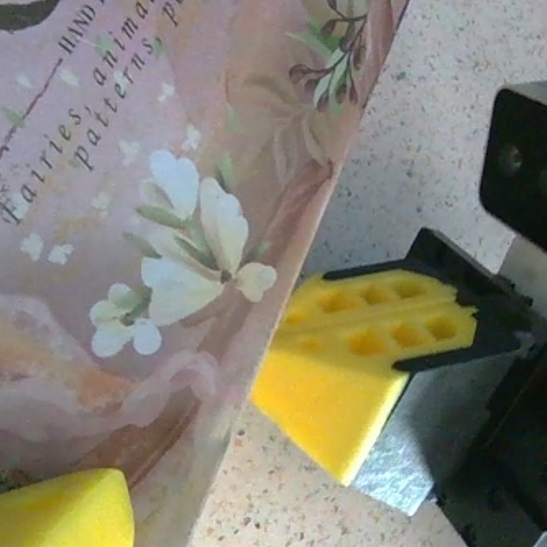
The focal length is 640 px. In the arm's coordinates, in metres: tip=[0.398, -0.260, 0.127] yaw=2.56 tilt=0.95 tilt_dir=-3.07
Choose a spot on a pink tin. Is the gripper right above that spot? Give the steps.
Pink tin: pixel (53, 173)
Going straight down, the gripper lands at: (218, 468)
Error right in the image ≈ -0.031 m
Error up in the image ≈ 0.048 m
Image right, in the arm's axes = (cos(yaw), sin(yaw)) = (cos(2.56), sin(2.56)) = (-0.836, 0.549)
Image up, in the arm's axes = (-sin(yaw), cos(yaw)) = (-0.549, -0.836)
Move = error right × image right + error up × image up = -0.031 × (-0.836, 0.549) + 0.048 × (-0.549, -0.836) = (0.000, -0.057) m
New position = tip + move = (0.398, -0.260) + (0.000, -0.057) = (0.398, -0.317) m
Length of the move = √(0.000² + (-0.057)²) = 0.057 m
Lined up (within 0.02 m)? 0.057 ≥ 0.02, so no
